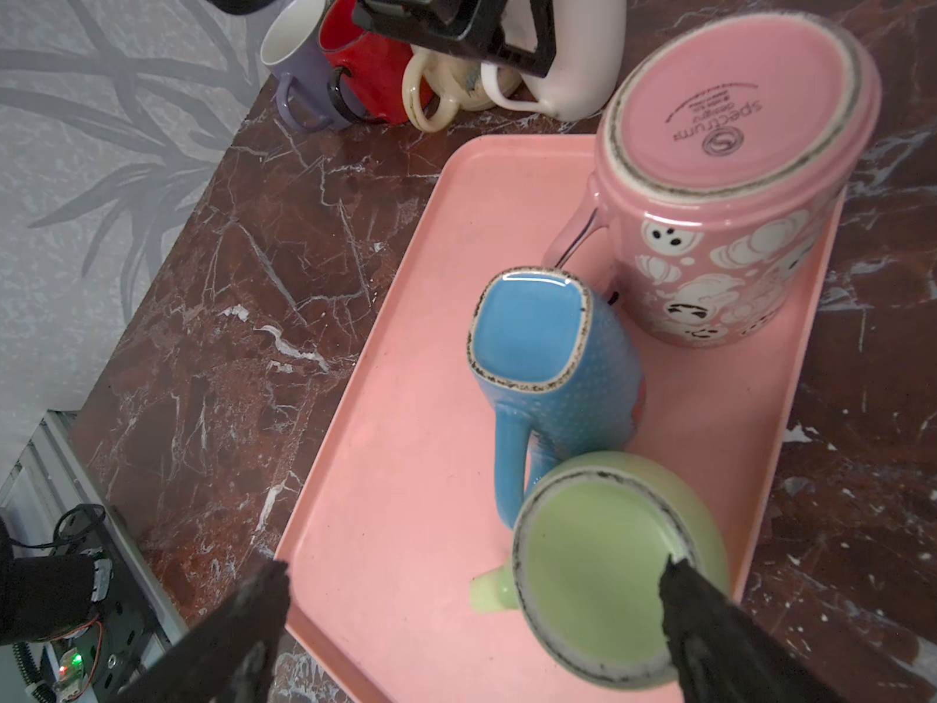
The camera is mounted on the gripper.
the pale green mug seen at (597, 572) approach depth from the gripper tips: 1.8cm
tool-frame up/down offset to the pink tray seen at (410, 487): Down: 11.5cm
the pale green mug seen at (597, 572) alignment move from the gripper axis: Right: 4.1cm, down: 2.3cm
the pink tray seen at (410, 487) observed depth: 27.7cm
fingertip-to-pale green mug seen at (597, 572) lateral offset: Right: 4.1cm
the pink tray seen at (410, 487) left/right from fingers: Left: 3.9cm
